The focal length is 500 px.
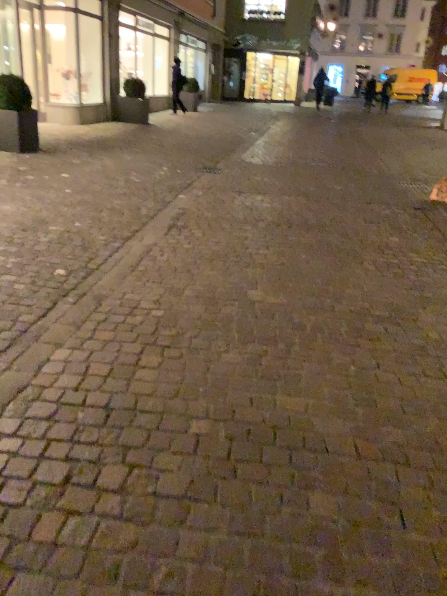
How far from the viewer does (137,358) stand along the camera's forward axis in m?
2.46

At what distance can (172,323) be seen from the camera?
2.84 m

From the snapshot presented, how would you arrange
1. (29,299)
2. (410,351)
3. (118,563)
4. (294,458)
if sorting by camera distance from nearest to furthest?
(118,563)
(294,458)
(410,351)
(29,299)

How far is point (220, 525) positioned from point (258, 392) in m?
0.75

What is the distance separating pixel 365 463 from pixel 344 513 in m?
0.27

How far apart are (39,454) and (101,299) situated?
1.39 m

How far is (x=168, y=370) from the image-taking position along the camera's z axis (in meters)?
2.37

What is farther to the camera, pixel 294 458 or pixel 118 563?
pixel 294 458

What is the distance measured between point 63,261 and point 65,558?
255cm

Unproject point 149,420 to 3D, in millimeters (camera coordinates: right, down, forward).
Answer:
(-297, 490, 2017)

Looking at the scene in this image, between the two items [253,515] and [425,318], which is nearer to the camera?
[253,515]

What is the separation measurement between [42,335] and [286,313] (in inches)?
54.8

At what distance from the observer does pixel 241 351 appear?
2571mm

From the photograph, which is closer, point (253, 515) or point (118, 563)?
point (118, 563)

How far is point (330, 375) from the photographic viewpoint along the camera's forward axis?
2.41 m

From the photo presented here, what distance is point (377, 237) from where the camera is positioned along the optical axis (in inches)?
187

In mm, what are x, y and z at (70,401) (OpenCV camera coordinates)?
(-642, 435, 2118)

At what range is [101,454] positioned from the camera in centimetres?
183

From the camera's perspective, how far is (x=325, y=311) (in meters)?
3.10

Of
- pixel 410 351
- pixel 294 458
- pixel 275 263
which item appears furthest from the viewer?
pixel 275 263

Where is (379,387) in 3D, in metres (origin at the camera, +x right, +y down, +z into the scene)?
(0.73, 0.42, 2.35)

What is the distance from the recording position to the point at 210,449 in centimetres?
188

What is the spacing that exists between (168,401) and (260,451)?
48 centimetres
